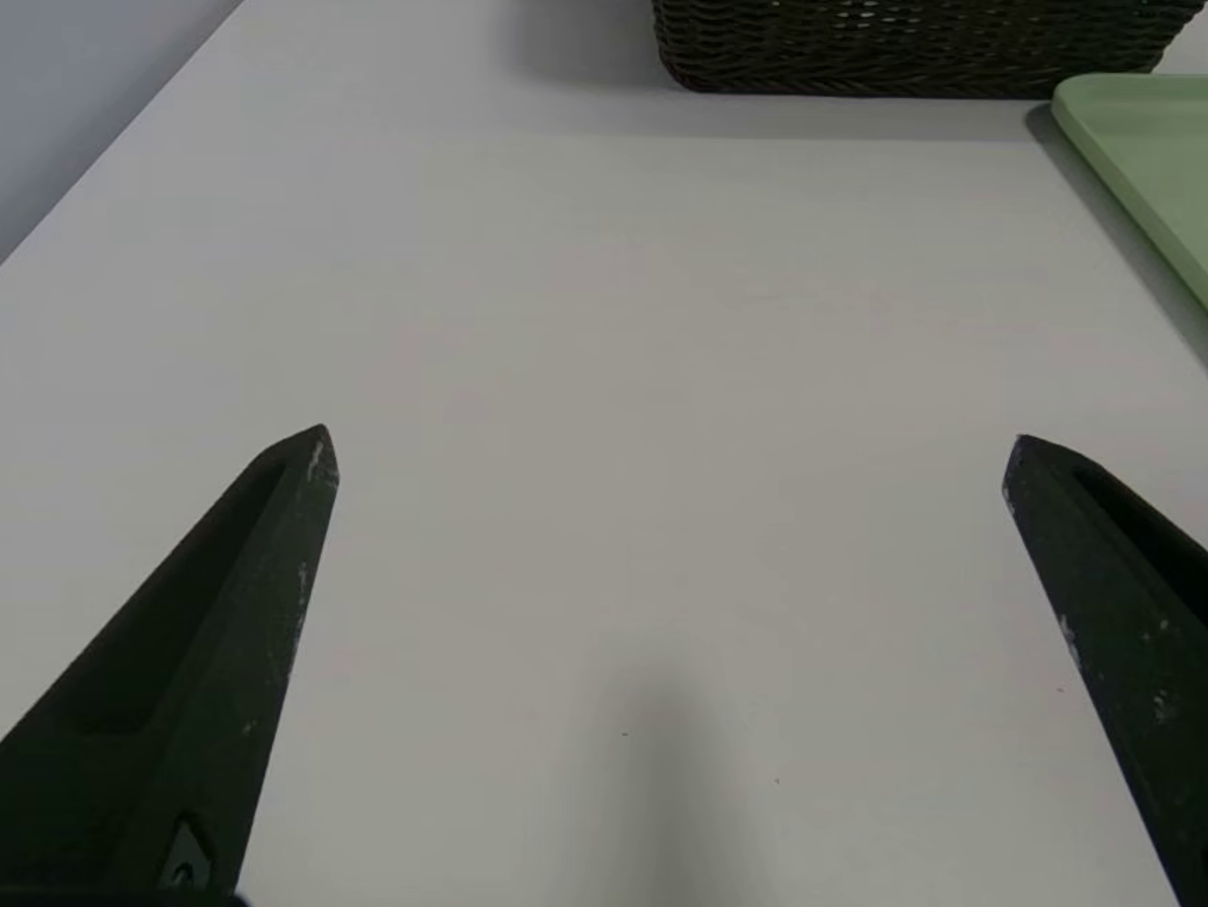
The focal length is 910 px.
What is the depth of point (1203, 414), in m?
0.270
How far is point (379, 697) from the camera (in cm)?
20.1
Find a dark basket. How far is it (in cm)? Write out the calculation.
Pixel: (922, 38)
Opposite edges: (656, 37), (1175, 37)
Apparent size = 1175 - 656 = 519 px
Physical size ≈ 23.8 cm
Distance from the camera = focal length * physical size / apparent size = 910 * 23.8 / 519 = 41.7 cm
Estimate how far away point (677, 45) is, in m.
0.425
